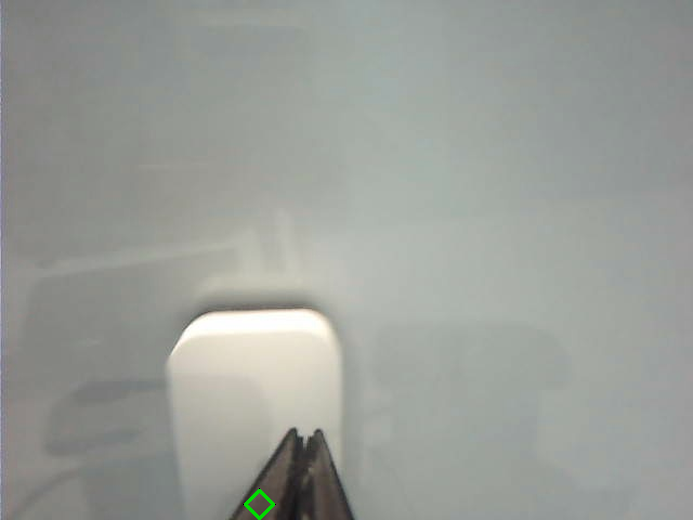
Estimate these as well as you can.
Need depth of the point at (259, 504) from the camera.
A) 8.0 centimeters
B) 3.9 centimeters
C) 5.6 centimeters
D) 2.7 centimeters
A
